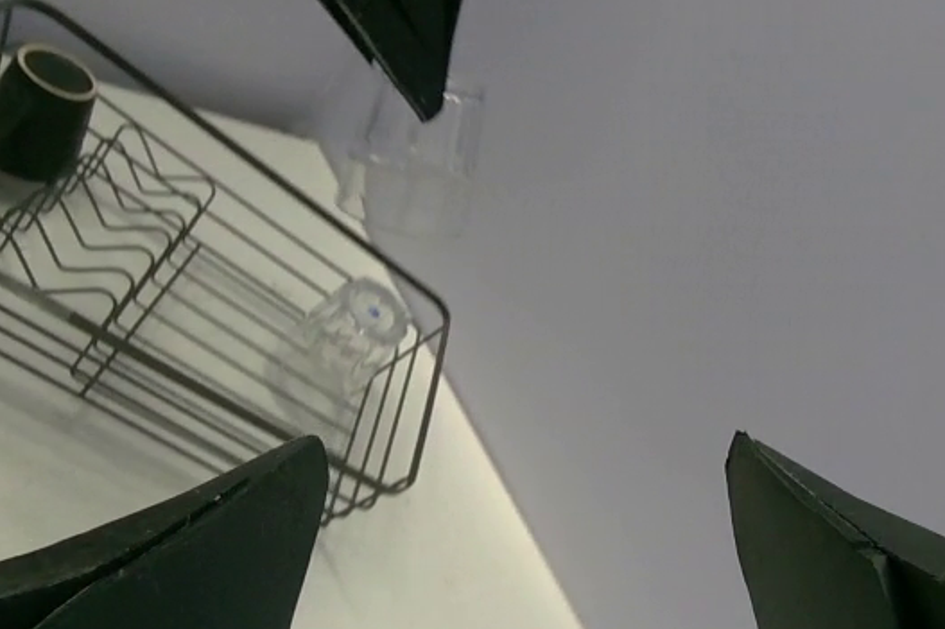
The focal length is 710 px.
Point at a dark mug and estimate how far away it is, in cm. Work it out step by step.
Position in the image: (38, 104)
Opposite edges: (14, 175), (55, 51)
Size in pixels = sqrt((55 - 14)^2 + (175 - 51)^2) = 131 px
Physical size ≈ 9.6 cm
Depth = focal length * physical size / size in pixels = 710 * 9.6 / 131 = 52.0 cm
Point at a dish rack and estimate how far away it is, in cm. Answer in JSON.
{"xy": [137, 284], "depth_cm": 56.6}
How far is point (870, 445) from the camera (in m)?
0.589
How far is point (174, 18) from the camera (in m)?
0.720
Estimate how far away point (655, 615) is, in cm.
69.7
